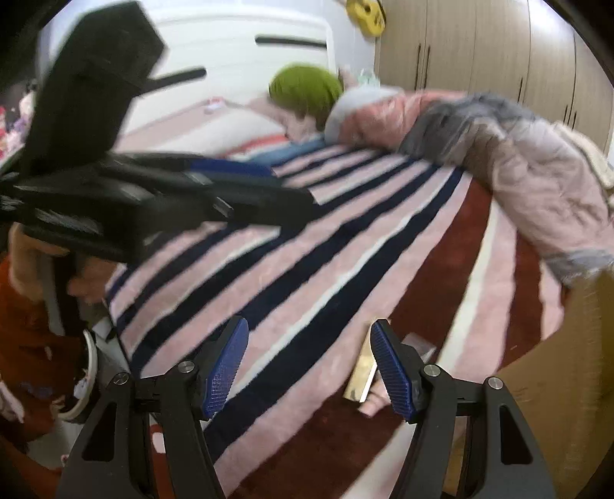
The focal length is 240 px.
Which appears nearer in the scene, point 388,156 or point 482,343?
point 482,343

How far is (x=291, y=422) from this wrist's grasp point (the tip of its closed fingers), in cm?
11.8

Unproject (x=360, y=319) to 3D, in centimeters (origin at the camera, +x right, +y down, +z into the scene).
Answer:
(5.9, 6.4, 24.8)

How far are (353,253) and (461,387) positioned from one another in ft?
0.87

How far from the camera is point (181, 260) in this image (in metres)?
0.31

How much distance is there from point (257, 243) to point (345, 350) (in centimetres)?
19.5

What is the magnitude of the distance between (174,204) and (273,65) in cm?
121.6

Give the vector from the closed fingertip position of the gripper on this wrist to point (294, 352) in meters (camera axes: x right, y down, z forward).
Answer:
(-0.013, 0.055, 0.096)

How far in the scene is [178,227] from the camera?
75 millimetres

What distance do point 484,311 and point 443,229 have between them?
178mm

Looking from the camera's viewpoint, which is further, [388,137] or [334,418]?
[388,137]

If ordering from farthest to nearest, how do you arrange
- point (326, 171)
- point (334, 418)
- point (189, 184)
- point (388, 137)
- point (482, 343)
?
point (388, 137)
point (326, 171)
point (482, 343)
point (334, 418)
point (189, 184)

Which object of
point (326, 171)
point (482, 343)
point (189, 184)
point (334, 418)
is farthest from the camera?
point (326, 171)

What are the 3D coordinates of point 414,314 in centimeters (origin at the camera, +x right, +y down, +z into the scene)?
(12.4, 6.1, 24.7)

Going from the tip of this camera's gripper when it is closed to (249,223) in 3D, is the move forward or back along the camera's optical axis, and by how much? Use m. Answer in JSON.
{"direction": "back", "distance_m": 0.034}

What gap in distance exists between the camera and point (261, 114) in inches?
24.98

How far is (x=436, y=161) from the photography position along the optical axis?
1.957 ft

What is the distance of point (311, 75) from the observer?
0.58 m

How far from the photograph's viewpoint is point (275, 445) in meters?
0.16

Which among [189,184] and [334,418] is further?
[334,418]

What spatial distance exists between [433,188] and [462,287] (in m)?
0.32

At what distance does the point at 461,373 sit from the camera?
0.19 m

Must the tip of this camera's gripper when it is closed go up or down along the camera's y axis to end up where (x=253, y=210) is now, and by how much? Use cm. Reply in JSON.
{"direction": "up", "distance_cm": 5.7}

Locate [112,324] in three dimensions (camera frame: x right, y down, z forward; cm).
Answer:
(-28.2, 9.3, 24.8)

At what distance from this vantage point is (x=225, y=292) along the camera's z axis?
276 mm

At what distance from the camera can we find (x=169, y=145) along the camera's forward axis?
1.554 feet

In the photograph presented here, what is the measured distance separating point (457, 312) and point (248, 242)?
30.0 cm
